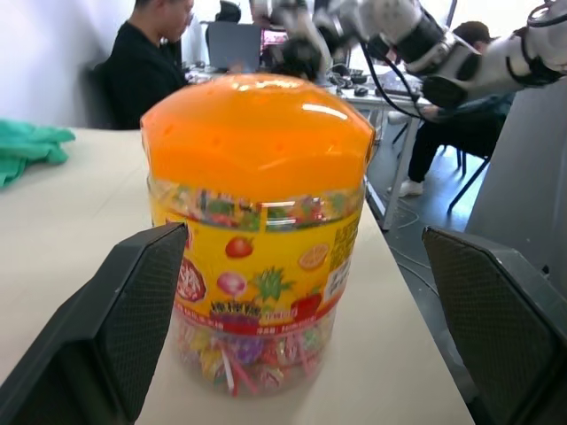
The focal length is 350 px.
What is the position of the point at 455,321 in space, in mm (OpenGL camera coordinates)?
(41, -26, -83)

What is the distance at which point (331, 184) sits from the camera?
0.543 feet

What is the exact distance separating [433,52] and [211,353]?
1.334 feet

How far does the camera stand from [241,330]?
20.1cm

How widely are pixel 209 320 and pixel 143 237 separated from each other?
13.6 centimetres

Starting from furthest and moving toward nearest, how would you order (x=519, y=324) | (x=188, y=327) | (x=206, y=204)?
(x=188, y=327) → (x=206, y=204) → (x=519, y=324)

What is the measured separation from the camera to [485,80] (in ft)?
1.332

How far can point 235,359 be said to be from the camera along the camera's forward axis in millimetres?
224

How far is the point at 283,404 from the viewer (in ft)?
0.839

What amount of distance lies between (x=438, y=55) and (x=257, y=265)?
0.376 meters

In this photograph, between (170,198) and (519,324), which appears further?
(170,198)

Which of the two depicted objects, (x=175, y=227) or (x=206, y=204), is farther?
(x=206, y=204)

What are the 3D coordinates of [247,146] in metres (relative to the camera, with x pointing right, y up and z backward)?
(-0.016, 0.029, -0.154)

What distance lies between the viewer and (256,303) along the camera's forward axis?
189 mm

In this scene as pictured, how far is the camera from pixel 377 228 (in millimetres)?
489

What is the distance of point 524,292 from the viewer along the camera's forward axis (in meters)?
0.063

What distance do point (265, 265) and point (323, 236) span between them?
1.29 inches

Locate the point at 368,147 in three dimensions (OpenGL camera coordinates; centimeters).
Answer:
(4.4, 3.5, -18.3)

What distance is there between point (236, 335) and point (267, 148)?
0.375 ft

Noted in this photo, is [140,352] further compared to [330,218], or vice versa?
[330,218]

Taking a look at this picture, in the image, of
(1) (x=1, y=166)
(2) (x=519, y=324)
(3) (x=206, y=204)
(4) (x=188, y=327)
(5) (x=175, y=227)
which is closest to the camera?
(2) (x=519, y=324)

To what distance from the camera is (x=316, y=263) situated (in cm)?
18.5

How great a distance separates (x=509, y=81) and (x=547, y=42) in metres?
0.053
